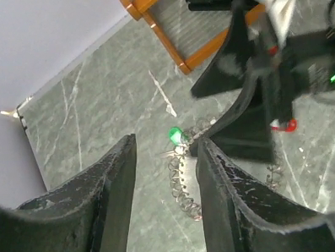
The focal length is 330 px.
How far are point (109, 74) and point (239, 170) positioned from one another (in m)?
0.55

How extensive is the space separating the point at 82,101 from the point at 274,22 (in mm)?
459

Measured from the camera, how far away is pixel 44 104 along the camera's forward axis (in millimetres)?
684

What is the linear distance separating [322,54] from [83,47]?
1.666 feet

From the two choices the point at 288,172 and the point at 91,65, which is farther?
the point at 91,65

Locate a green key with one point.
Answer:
[174, 136]

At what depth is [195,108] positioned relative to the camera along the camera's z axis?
543 millimetres

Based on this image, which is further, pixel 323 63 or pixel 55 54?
pixel 55 54

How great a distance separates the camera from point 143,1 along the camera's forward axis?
1.405ft

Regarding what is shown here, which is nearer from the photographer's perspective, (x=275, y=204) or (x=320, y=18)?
(x=275, y=204)

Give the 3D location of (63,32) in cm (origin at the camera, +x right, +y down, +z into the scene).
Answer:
(-19.8, -17.8, 61.9)

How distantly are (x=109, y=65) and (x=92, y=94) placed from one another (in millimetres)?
64

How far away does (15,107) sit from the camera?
727mm

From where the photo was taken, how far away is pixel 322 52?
270 millimetres

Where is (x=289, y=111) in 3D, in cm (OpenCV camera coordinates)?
(11.0, -1.3, 29.8)

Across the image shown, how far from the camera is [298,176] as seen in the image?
1.510ft

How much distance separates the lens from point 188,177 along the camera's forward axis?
525 mm

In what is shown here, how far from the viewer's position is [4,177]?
607mm
